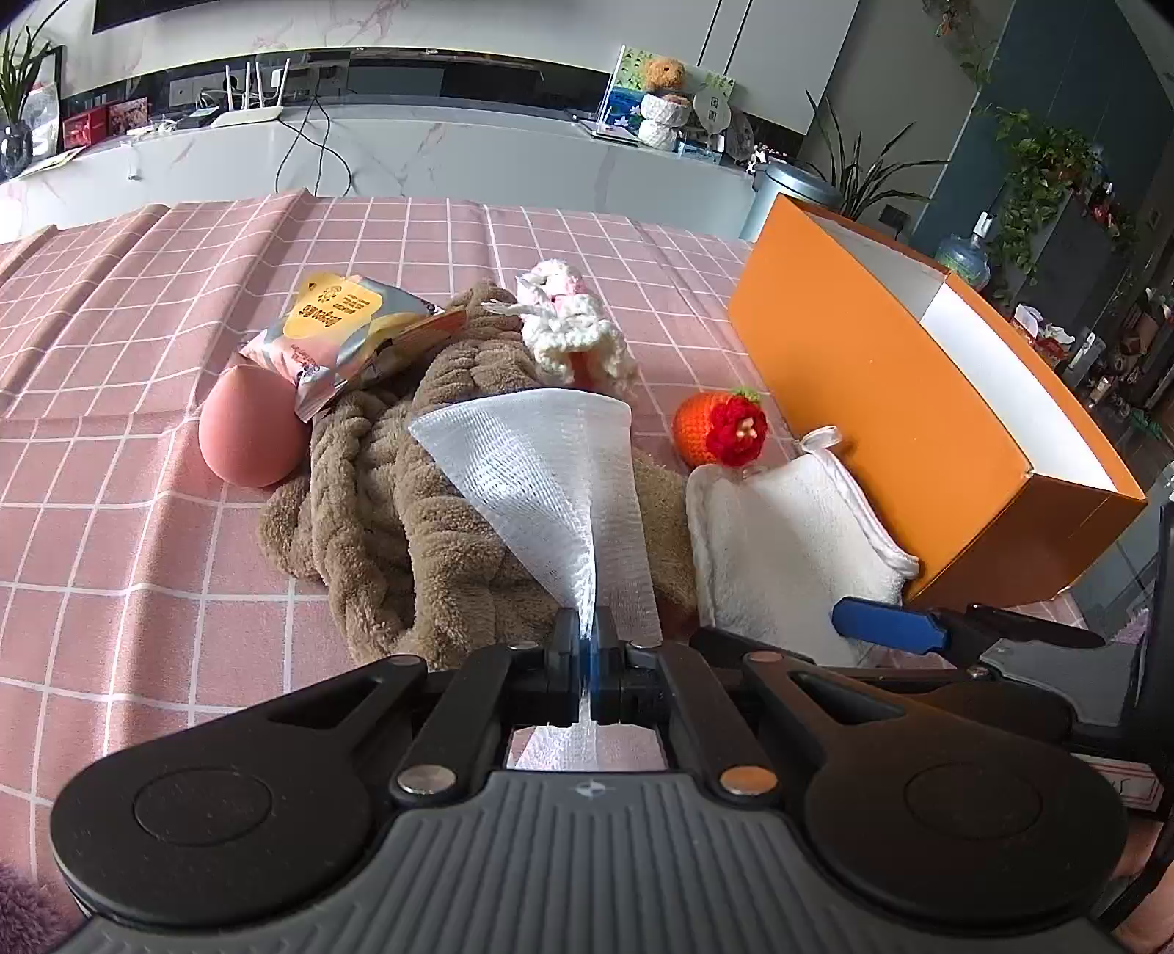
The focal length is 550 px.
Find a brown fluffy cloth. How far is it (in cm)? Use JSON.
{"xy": [382, 500], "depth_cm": 17.6}
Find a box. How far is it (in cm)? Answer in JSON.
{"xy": [881, 412], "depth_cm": 26.1}
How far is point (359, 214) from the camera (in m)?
0.42
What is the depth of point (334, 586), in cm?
15.4
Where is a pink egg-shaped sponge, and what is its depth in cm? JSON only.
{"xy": [250, 426], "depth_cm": 18.9}
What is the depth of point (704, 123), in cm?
140.2
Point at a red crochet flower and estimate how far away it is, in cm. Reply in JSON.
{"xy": [723, 430], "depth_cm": 25.6}
